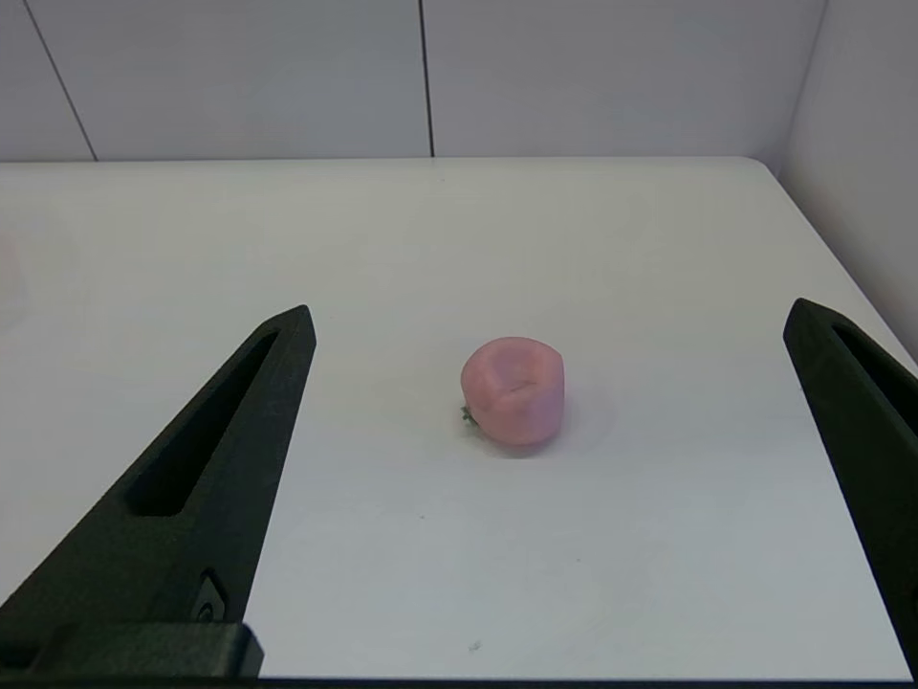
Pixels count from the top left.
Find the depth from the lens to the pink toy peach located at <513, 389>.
345 mm.

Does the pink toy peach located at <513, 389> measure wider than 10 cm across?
No.

